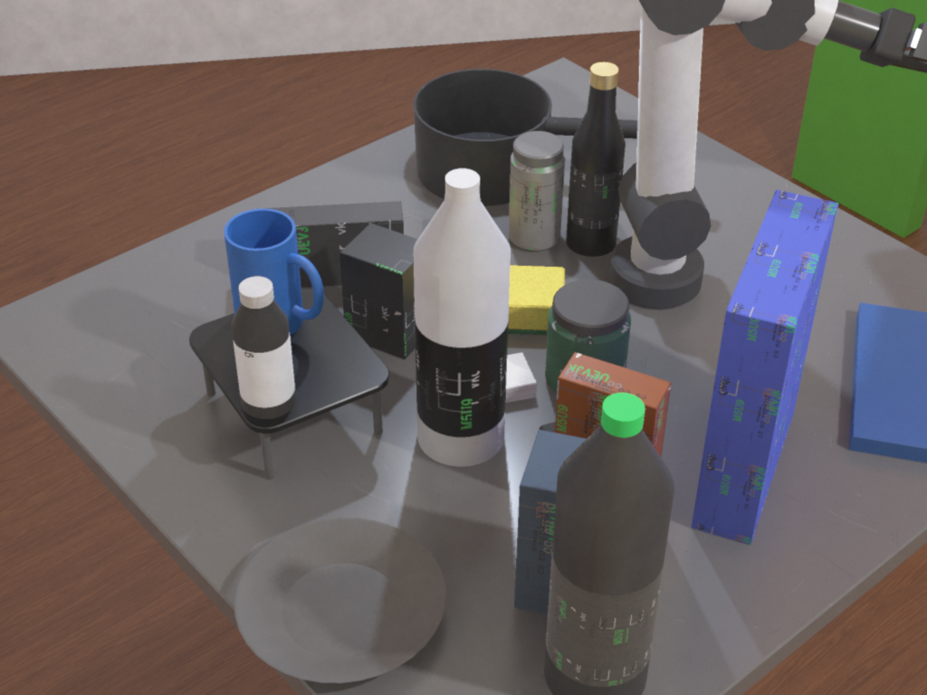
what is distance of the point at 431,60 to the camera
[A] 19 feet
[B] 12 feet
B
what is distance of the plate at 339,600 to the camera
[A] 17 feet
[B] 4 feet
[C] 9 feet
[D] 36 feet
B
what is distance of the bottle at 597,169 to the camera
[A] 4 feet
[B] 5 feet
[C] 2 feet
B
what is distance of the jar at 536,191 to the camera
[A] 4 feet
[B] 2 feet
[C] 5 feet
C
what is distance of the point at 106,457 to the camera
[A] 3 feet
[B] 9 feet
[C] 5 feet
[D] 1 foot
C
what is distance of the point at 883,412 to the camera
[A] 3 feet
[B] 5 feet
B
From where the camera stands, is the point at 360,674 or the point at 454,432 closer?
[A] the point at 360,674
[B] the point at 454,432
A
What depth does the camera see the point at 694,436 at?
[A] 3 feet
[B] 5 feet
B
